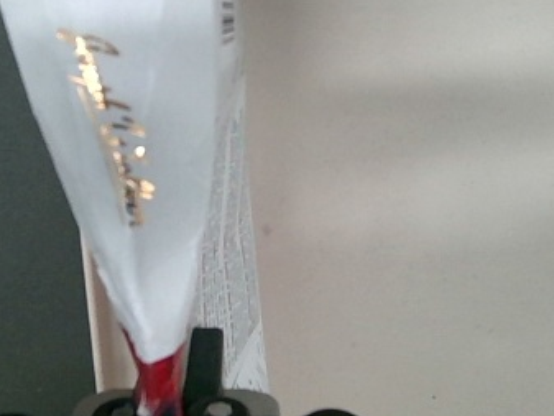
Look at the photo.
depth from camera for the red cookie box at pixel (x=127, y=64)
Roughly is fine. 101 mm.
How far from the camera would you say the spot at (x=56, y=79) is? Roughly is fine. 102 mm.
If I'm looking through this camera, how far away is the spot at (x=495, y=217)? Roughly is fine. 260 mm.
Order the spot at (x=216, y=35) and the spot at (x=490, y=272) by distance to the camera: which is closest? The spot at (x=216, y=35).
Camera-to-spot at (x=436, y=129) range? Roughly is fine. 248 mm.
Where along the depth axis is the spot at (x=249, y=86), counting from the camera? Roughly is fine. 234 mm.
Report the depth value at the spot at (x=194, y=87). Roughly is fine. 106 mm.
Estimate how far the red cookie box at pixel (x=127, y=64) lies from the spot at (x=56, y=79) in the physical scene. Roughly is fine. 12 mm.
